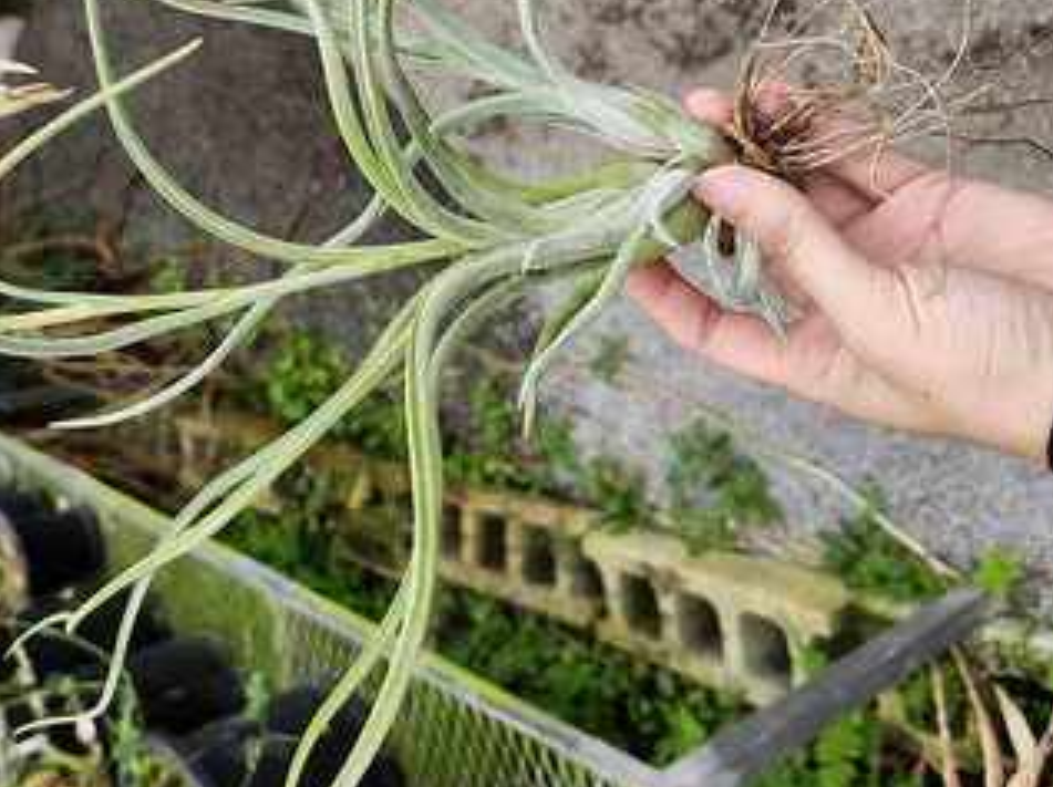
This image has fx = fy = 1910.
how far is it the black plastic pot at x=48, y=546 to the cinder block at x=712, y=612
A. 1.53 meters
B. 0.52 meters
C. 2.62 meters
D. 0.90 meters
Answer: D
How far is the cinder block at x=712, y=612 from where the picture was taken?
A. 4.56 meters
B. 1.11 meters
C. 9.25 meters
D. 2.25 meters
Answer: D
